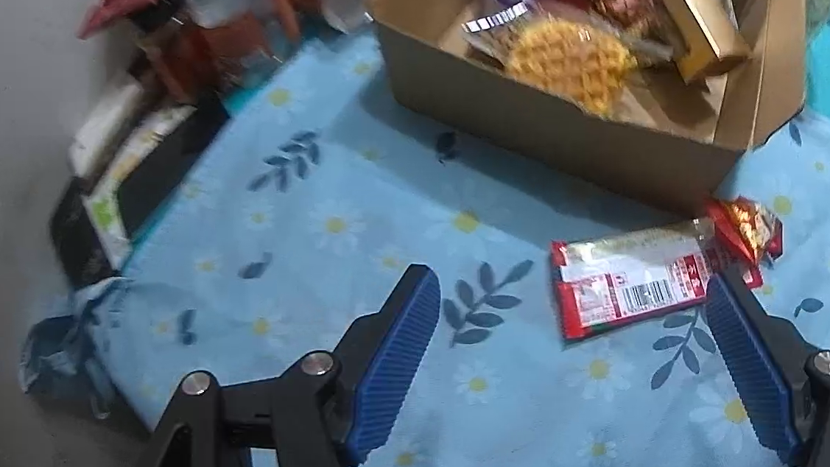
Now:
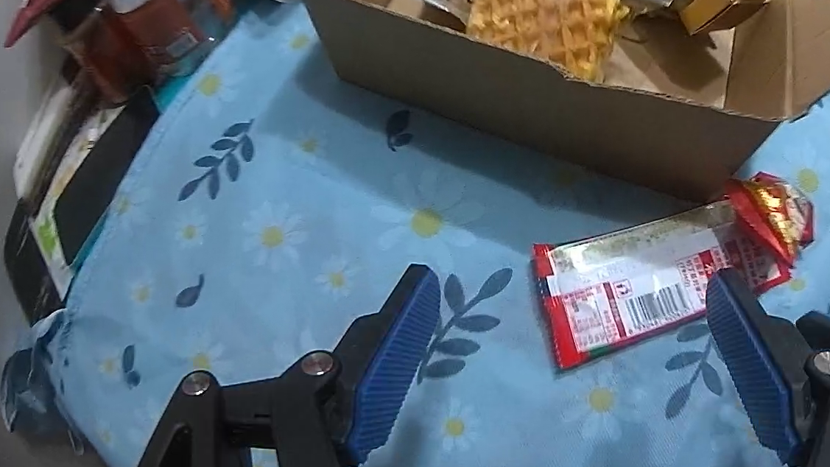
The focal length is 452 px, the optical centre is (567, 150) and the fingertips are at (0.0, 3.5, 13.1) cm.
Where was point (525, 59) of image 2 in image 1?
[552, 97]
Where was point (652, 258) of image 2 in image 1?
[646, 258]
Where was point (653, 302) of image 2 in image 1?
[644, 292]
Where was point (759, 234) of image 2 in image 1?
[733, 243]
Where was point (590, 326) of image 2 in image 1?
[593, 307]
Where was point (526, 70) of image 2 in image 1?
[552, 106]
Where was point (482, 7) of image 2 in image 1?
[518, 53]
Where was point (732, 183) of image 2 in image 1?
[711, 201]
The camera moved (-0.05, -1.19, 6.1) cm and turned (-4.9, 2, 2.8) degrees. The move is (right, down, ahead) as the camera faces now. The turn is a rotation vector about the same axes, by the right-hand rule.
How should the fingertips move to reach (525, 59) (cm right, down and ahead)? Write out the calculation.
In image 1: (552, 97)
Lens distortion: small
With the camera's turn undone = (552, 97) rotated by (4.9, -2, -2.8) degrees = (532, 58)
Disparity in x = 532 - 525 = 7 px, too small to triangulate
Depth ≈ 16.6 cm
Right of the camera = (x - centre x) * depth / focal length = (525 - 567) * 16.6 / 452 = -1.5 cm
Down from the camera = (y - centre y) * depth / focal length = (59 - 150) * 16.6 / 452 = -3.3 cm
From the fingertips = (right, down, depth) - fingertips = (-1.5, -3.3, 16.6) - (0.0, 3.5, 13.1) = (-1.5, -6.8, 3.5) cm
Would closing now pinch that exact spot? no
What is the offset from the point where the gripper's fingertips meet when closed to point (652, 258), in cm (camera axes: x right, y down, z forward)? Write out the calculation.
In image 1: (646, 258)
Lens distortion: small
With the camera's turn undone = (646, 258) rotated by (4.9, -2, -2.8) degrees = (633, 214)
Disparity in y = 214 - 258 = -44 px
Pixels from centre = 214 - 150 = 64 px
Depth = (focal length * move down - pixels from centre * move ahead) / disparity = (452 * (-1.19) - 64 * 6.1) / (-44) = (-537.88 - 390.4) / (-44) = -928.28 / (-44) = 21.1 cm
Right of the camera ≈ 4.1 cm
Down from the camera ≈ 5.2 cm
From the fingertips = (right, down, depth) - fingertips = (4.1, 5.2, 21.1) - (0.0, 3.5, 13.1) = (4.1, 1.7, 8.0) cm
Would closing now pinch that exact spot? no
